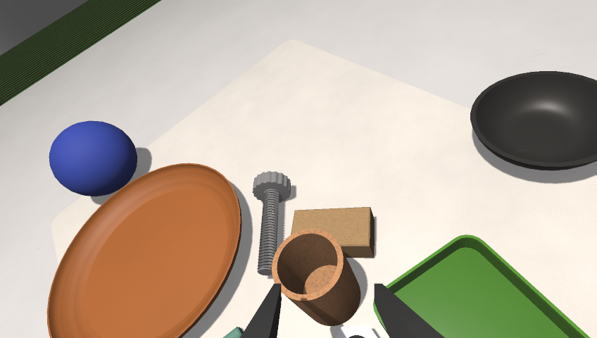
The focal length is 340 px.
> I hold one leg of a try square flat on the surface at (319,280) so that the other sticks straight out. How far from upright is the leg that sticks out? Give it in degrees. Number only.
0
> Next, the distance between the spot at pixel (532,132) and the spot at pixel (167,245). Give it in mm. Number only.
279
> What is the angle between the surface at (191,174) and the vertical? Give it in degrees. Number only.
51
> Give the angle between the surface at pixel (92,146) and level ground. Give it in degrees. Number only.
49
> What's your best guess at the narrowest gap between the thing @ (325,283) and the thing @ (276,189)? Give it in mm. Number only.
17
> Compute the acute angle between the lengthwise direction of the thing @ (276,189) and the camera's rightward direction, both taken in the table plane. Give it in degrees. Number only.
90
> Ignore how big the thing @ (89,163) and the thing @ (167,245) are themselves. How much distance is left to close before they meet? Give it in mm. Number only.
9
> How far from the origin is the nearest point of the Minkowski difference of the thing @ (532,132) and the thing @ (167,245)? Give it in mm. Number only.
168
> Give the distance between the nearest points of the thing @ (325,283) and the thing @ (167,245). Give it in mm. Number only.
46
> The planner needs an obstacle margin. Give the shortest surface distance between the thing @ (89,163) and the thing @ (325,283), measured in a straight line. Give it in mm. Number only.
202
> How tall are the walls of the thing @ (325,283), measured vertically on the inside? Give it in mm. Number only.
42
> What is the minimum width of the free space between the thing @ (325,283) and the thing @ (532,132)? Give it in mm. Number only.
112
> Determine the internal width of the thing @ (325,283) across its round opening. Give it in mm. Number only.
32
